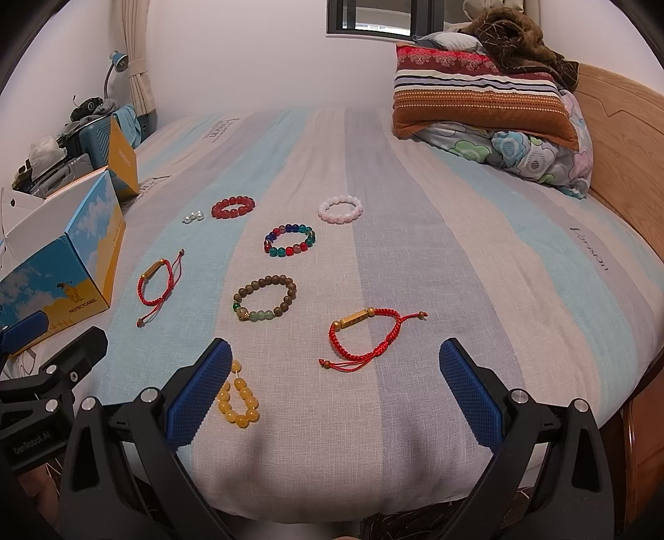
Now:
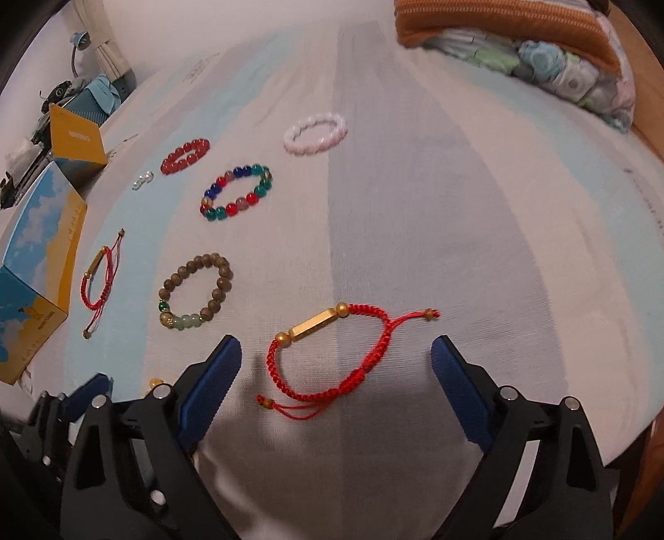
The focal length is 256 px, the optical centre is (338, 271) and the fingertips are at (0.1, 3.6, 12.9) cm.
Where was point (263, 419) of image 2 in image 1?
[322, 375]
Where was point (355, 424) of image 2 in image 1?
[385, 373]
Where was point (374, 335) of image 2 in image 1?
[390, 325]
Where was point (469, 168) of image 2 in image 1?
[444, 237]
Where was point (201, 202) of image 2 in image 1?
[264, 243]
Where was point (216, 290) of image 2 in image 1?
[287, 296]
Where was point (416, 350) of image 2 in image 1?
[416, 334]
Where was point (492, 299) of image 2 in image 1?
[459, 311]
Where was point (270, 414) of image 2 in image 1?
[327, 371]
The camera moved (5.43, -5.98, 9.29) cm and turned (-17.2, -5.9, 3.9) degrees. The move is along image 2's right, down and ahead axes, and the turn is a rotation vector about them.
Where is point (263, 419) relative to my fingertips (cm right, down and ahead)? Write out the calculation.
In image 1: (322, 375)
Lens distortion: too large to triangulate
Depth by eye: about 12.1 cm
Right of the camera: about -4.2 cm
Down from the camera: about 8.2 cm
Offset = (right, down, depth) - fingertips = (-4.2, 8.2, 12.1) - (0.1, 3.6, 12.9) = (-4.3, 4.6, -0.8) cm
Between the fingers? no
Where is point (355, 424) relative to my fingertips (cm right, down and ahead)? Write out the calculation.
In image 1: (385, 373)
Lens distortion: too large to triangulate
Depth by eye: about 11.6 cm
Right of the camera: about 0.9 cm
Down from the camera: about 7.9 cm
Offset = (right, down, depth) - fingertips = (0.9, 7.9, 11.6) - (0.1, 3.6, 12.9) = (0.8, 4.3, -1.3) cm
Between the fingers? no
